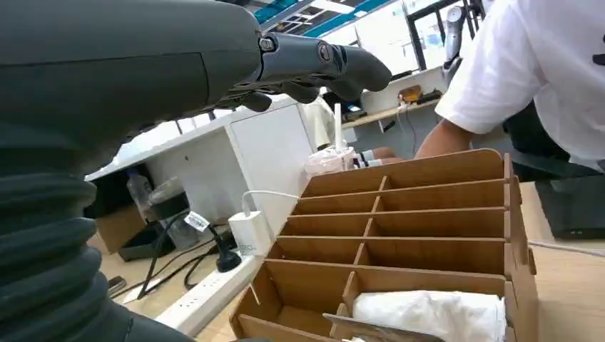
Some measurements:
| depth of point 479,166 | 26.3 cm. |
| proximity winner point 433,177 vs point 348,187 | Point 433,177. |
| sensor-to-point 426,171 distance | 28.9 cm. |
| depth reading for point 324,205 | 33.2 cm. |
